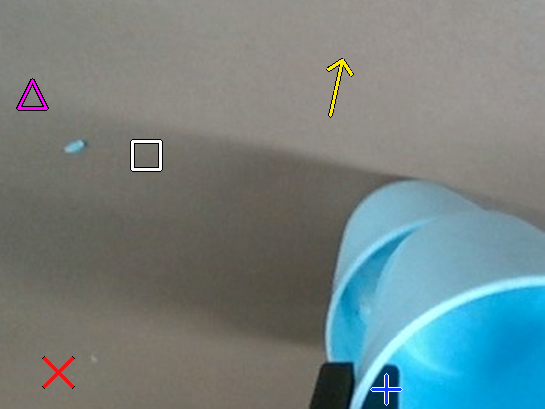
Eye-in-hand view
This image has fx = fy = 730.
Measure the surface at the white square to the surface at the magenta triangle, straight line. I get 4.7cm.
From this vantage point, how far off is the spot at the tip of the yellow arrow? Close to 27.7cm.
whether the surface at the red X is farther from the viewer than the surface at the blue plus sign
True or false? True
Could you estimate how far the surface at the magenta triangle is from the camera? It's 28.7cm away.
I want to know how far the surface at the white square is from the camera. 29.2cm from the camera.
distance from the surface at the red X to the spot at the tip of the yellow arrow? Roughly 17.2cm in a straight line.
